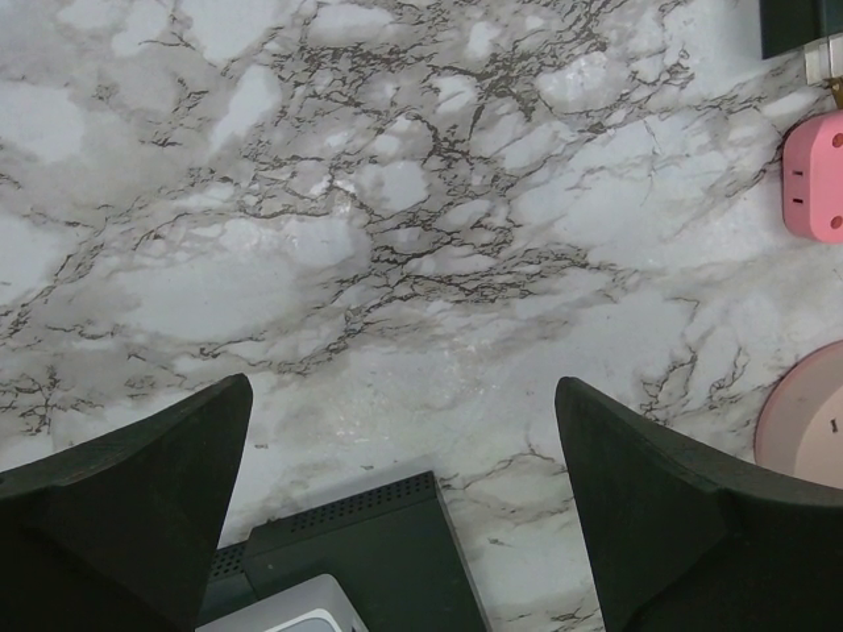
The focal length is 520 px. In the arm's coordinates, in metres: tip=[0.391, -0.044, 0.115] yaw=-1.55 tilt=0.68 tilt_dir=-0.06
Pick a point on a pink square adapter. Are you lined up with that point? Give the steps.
Pink square adapter: at (812, 165)
Where the gripper would land if it went straight down: (397, 320)
Gap right in the picture ≈ 0.178 m
Gap up in the picture ≈ 0.071 m
Picture right, in the arm's axes = (cos(yaw), sin(yaw)) = (cos(-1.55), sin(-1.55)) = (0.021, -1.000)
Picture up, in the arm's axes = (-sin(yaw), cos(yaw)) = (1.000, 0.021)
Move = gap right · picture right + gap up · picture up = 0.178 · (0.021, -1.000) + 0.071 · (1.000, 0.021) = (0.075, -0.177) m
Goal = tip + move = (0.391, -0.044) + (0.075, -0.177) = (0.466, -0.221) m
Distance to move = √(0.075² + (-0.177)²) = 0.192 m
Lined up (within 0.02 m)? 0.192 ≥ 0.02, so no
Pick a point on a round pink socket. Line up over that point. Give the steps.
Round pink socket: at (800, 424)
Where the gripper would land if it went straight down: (397, 320)
Gap right in the picture ≈ 0.192 m
Gap up in the picture ≈ -0.048 m
Picture right, in the arm's axes = (cos(yaw), sin(yaw)) = (cos(-1.55), sin(-1.55)) = (0.021, -1.000)
Picture up, in the arm's axes = (-sin(yaw), cos(yaw)) = (1.000, 0.021)
Move = gap right · picture right + gap up · picture up = 0.192 · (0.021, -1.000) + (-0.048) · (1.000, 0.021) = (-0.044, -0.193) m
Goal = tip + move = (0.391, -0.044) + (-0.044, -0.193) = (0.347, -0.237) m
Distance to move = √((-0.044)² + (-0.193)²) = 0.198 m
Already lined up (within 0.02 m)? 0.198 ≥ 0.02, so no
